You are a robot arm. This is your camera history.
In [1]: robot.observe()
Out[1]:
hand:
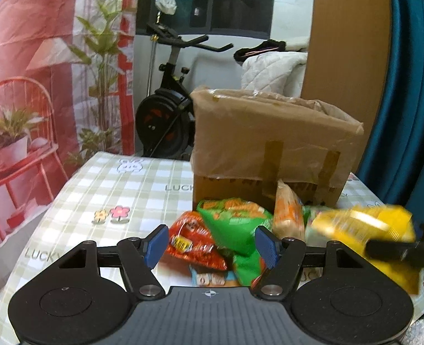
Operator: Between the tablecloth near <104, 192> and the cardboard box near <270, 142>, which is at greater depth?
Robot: The tablecloth.
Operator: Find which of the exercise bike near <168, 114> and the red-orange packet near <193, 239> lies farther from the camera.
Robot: The exercise bike.
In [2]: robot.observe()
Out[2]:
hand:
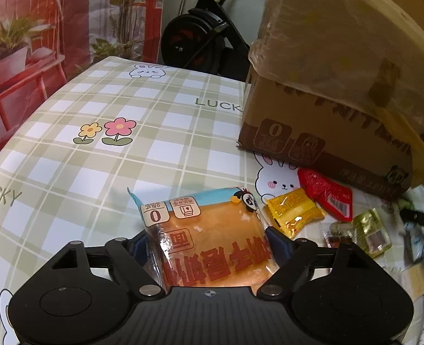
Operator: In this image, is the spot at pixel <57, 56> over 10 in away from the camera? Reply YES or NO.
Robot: YES.
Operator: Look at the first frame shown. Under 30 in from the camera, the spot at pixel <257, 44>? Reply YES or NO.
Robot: NO.
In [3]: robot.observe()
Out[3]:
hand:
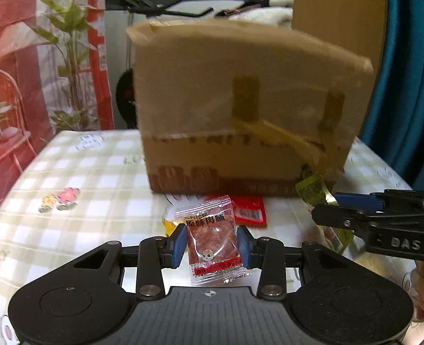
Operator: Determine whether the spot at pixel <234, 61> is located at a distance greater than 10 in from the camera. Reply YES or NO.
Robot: NO.
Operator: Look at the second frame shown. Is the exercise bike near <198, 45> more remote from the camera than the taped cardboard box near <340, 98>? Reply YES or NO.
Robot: YES.
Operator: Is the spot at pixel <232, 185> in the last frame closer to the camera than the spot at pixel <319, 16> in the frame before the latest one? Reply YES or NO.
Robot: NO.
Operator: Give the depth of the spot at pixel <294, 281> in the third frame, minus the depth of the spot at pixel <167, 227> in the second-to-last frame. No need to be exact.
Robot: 3 in.
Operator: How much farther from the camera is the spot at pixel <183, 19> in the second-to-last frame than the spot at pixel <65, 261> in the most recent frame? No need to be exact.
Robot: 31 in.
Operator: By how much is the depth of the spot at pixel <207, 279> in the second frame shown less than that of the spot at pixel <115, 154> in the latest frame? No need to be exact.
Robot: 11 in.
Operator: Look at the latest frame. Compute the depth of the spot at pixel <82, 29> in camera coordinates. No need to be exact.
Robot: 25 in.
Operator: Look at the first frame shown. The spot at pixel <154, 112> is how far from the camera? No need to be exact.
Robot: 53 in.
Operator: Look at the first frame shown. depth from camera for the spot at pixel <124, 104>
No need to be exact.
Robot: 41 in.
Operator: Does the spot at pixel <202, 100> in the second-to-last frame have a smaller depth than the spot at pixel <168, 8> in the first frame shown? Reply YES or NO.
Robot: YES.
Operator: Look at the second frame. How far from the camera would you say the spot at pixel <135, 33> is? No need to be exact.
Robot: 29 in.
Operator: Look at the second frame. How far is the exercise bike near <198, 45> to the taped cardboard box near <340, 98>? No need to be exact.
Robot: 43 in.
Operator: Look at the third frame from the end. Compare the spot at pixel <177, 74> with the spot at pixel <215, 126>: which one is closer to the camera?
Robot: The spot at pixel <215, 126>.
